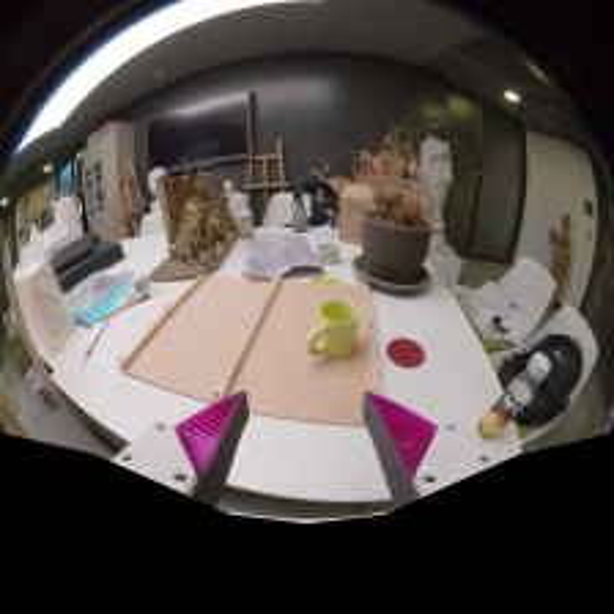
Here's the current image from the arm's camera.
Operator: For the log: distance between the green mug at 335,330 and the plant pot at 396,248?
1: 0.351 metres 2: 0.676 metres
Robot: 1
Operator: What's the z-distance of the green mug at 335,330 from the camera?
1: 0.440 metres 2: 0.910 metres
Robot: 1
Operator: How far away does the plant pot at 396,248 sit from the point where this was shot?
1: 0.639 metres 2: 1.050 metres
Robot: 1
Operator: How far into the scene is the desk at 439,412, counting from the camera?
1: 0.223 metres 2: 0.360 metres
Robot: 2
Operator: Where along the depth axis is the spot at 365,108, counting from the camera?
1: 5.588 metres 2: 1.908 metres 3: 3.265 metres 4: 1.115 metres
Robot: 2
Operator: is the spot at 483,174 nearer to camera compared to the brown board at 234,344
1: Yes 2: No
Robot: 2
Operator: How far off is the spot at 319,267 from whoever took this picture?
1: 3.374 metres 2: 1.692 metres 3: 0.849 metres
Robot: 3
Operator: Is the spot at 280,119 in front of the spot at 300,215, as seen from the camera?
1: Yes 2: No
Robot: 2
